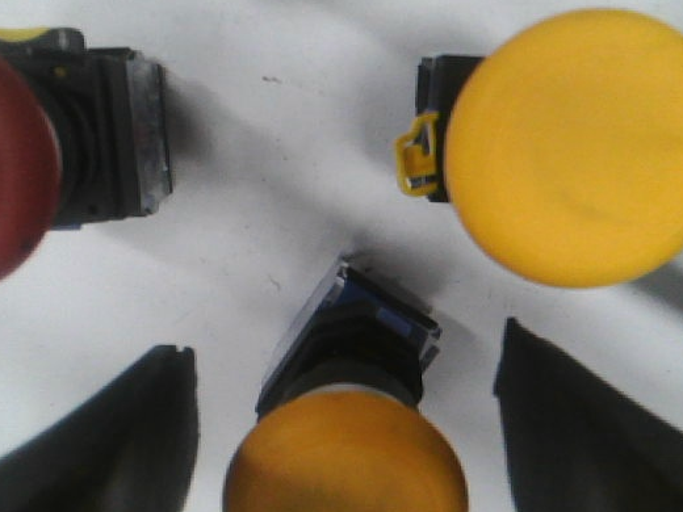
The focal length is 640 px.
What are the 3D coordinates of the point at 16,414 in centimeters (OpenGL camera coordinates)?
(-8.9, -4.3, -18.1)

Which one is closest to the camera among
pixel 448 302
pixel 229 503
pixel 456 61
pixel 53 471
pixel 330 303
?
pixel 53 471

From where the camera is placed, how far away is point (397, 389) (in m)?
0.117

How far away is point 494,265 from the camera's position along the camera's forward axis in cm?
16.8

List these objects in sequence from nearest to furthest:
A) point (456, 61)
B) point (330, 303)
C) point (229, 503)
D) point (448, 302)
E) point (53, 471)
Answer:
point (53, 471), point (229, 503), point (456, 61), point (330, 303), point (448, 302)

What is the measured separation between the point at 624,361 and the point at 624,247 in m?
0.096

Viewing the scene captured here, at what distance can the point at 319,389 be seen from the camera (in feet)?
0.360

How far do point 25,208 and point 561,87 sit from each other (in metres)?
0.075

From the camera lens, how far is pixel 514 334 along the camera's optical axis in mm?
125

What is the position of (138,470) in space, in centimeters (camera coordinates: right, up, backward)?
(-2.8, -3.0, -9.2)

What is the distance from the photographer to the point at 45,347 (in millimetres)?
176

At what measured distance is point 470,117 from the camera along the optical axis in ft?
0.284

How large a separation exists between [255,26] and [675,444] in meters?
0.125

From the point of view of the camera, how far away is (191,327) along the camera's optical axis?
0.174 meters

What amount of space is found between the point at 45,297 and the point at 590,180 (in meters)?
0.142

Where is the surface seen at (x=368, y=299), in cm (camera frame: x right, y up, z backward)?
(0.6, -1.0, -14.9)

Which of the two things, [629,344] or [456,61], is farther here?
[629,344]

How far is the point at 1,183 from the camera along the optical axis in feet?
0.291

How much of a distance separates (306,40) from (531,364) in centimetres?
9.3

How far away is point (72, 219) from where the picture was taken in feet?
0.421

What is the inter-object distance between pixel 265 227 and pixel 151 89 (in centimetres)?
4.4

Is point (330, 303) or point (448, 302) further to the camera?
point (448, 302)

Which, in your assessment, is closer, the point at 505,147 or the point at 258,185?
the point at 505,147
